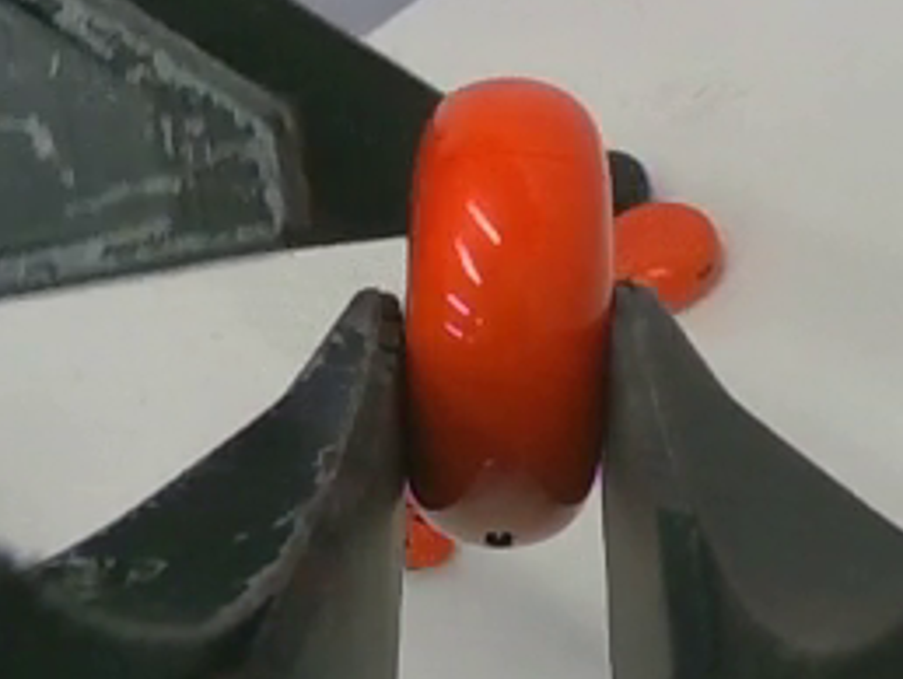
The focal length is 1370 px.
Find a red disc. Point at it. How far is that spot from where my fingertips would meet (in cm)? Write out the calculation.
Where the fingertips would meet: at (509, 318), depth ≈ 14.9 cm
Red disc: at (505, 320), depth ≈ 12.2 cm
Ahead = object depth − fingertip depth = 12.2 − 14.9 = -2.7 cm
Right of the fingertips ≈ 0.0 cm
Down from the fingertips ≈ -0.3 cm
Total distance = √(ahead² + right² + down²) = √((-2.7)² + 0.0² + (-0.3)²) = 2.7 cm
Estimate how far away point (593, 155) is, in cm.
13.5
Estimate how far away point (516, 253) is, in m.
0.124
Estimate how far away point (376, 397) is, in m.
0.111
